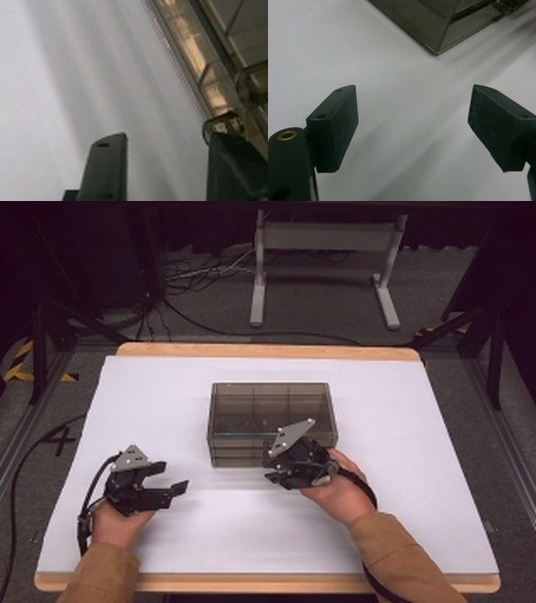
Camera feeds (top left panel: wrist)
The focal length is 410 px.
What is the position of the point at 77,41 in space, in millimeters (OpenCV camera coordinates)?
(-23, -24, 168)

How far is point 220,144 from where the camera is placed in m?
0.09

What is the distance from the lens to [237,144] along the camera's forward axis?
93 millimetres

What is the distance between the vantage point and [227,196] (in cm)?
8.4

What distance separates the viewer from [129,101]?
6.23 inches

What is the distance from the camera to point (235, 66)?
12.5 centimetres

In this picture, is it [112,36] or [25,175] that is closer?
[25,175]

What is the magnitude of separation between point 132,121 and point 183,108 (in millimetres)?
21

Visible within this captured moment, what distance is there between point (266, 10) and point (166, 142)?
0.216 ft

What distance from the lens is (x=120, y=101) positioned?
158 millimetres

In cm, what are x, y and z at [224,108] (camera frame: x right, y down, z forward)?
(3.3, 0.3, 14.9)

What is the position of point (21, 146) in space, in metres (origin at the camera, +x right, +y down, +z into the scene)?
(-0.041, 0.017, 0.148)

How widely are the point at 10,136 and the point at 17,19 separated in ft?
0.17

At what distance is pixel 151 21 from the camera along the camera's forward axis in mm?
174

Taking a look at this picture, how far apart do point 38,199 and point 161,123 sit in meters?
0.05

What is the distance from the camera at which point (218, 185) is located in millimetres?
90

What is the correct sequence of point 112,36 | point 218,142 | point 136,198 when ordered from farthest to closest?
1. point 112,36
2. point 136,198
3. point 218,142

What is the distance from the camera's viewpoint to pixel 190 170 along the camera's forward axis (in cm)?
14.8

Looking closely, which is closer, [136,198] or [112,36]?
[136,198]

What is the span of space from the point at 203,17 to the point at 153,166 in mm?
55

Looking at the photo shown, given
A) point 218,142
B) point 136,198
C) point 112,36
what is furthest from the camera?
point 112,36

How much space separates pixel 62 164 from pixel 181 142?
45 mm
